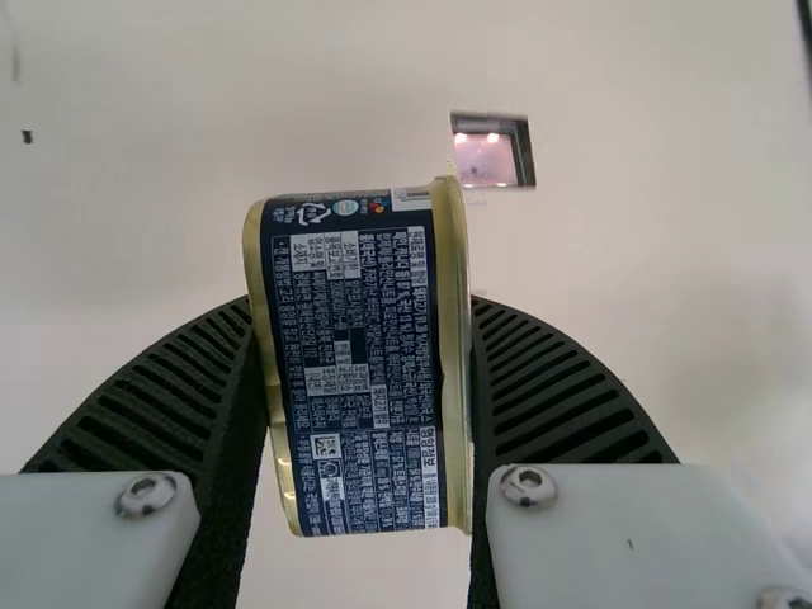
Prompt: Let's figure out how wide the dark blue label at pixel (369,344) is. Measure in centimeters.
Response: 3.7 centimeters.

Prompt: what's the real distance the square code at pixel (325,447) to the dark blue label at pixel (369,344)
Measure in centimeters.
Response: 2.8 centimeters.

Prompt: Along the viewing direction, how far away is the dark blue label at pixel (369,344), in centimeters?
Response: 11.2 centimeters.

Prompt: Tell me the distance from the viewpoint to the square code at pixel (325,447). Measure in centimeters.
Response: 11.8 centimeters.

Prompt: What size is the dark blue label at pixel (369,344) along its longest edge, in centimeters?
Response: 8.3 centimeters.

